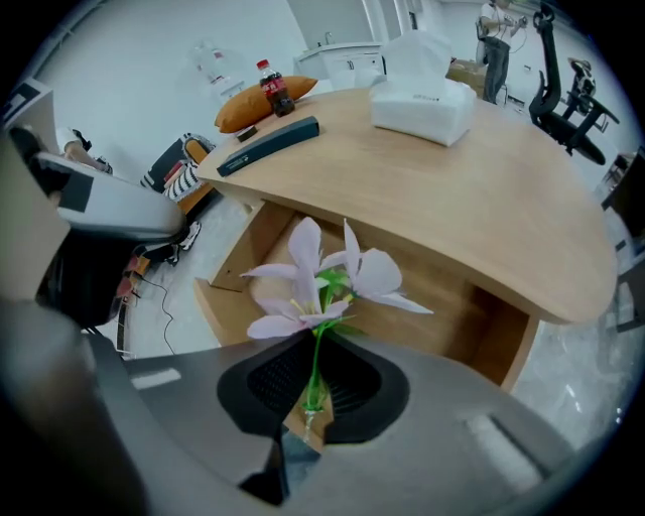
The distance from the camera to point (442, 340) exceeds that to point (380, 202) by 2.9 cm.
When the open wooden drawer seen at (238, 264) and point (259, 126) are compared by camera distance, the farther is point (259, 126).
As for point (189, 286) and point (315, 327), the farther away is point (189, 286).
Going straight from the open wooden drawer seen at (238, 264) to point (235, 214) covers 95.4 cm.
